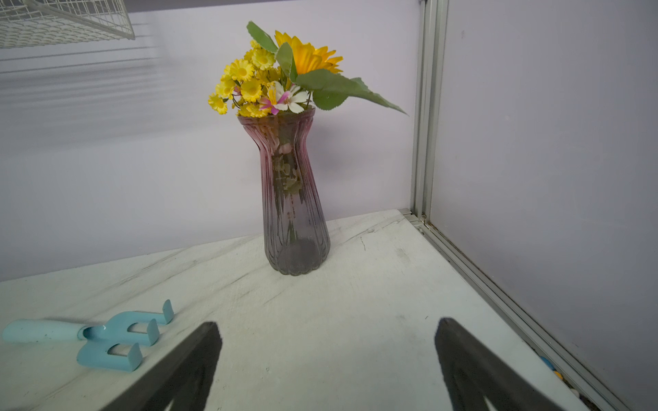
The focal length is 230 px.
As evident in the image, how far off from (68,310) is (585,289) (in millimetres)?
662

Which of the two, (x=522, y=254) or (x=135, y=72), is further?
(x=135, y=72)

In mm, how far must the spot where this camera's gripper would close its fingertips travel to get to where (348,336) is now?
200

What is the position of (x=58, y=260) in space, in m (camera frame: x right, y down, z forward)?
(-0.511, 0.104, 0.440)

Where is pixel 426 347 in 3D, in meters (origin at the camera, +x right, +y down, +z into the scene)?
(0.110, 0.147, 0.250)

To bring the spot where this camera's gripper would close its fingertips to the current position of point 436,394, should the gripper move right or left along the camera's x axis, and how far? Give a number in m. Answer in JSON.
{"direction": "right", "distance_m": 0.102}

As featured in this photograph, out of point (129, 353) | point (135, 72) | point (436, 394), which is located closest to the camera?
point (436, 394)

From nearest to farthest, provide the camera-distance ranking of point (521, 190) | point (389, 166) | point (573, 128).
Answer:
point (573, 128), point (521, 190), point (389, 166)

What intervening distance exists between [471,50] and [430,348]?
1.250ft

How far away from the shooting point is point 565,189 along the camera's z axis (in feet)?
0.814

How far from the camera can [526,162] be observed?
0.285 metres

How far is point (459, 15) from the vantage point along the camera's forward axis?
348 mm

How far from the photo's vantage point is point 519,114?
28.6 cm

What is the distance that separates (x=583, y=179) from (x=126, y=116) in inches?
24.52

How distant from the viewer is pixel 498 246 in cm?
34.4

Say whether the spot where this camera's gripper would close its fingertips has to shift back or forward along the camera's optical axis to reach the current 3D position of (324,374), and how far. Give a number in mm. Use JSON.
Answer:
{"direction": "forward", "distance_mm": 140}

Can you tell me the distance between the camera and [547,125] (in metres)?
0.256

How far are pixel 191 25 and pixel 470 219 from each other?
21.01 inches

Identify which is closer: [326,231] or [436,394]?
[436,394]

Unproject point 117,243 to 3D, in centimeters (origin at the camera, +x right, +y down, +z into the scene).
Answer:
(-40.5, 7.4, 44.8)

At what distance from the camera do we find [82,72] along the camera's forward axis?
0.355 metres

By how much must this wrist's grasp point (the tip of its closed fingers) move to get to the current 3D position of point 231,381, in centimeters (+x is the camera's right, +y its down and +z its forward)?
(-9.8, 12.1, 14.2)

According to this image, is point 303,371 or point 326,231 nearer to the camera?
point 303,371

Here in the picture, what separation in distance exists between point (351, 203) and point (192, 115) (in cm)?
33.6

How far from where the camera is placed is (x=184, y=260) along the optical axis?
0.424 metres

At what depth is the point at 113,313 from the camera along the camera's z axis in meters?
0.325

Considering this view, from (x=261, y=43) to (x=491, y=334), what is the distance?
0.370m
